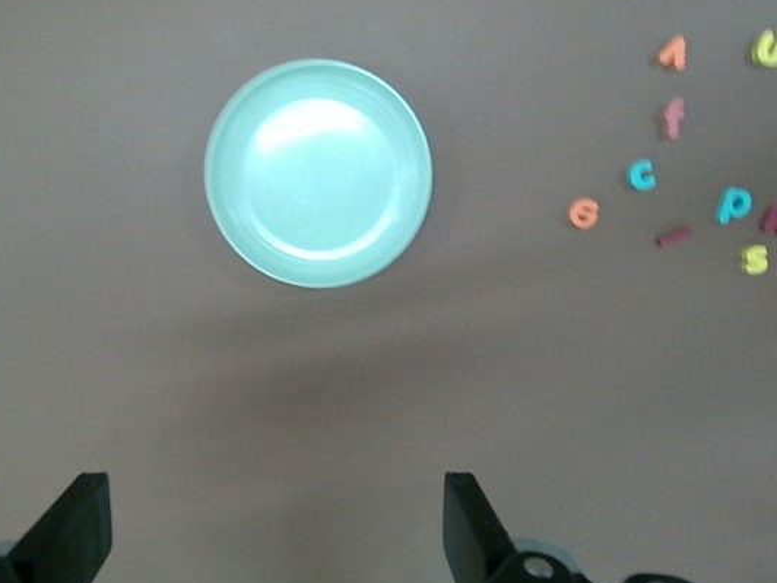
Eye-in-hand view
Query: How wide does the blue plate located at <320, 170> measure (cm)? Round it. Reply in plain English.
Result: Probably around 20 centimeters.
